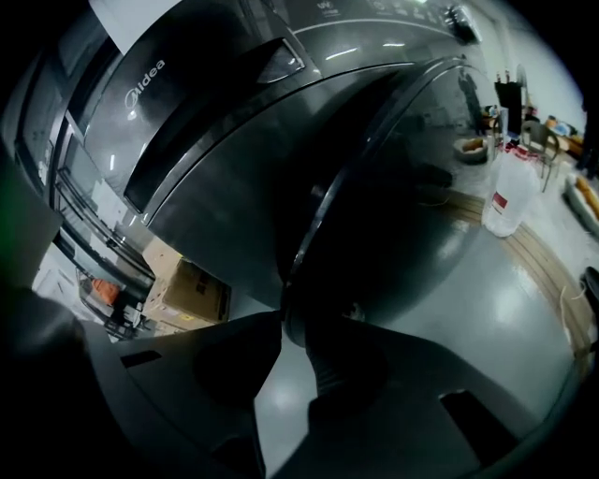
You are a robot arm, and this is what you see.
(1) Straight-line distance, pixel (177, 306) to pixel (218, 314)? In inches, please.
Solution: 12.2 in
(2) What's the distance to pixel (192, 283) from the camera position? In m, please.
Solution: 0.811 m
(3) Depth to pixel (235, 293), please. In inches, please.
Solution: 42.0 in
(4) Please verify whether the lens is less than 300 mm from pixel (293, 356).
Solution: no
